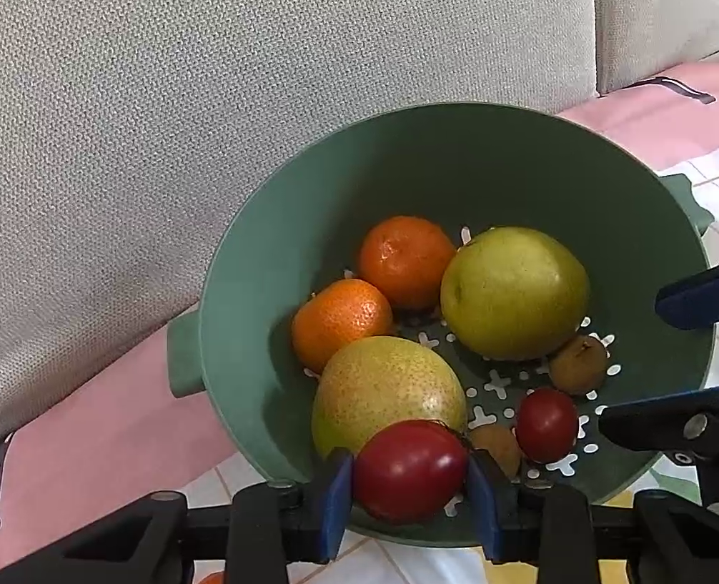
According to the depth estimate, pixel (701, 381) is 14 cm from the camera.
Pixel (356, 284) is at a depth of 24 cm.
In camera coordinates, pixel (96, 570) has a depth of 6 cm.
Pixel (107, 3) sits 23 cm from the camera.
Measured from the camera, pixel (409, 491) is 14 cm away.
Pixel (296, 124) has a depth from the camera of 30 cm.
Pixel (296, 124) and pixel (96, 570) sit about 28 cm from each other.
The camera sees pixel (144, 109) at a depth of 26 cm.
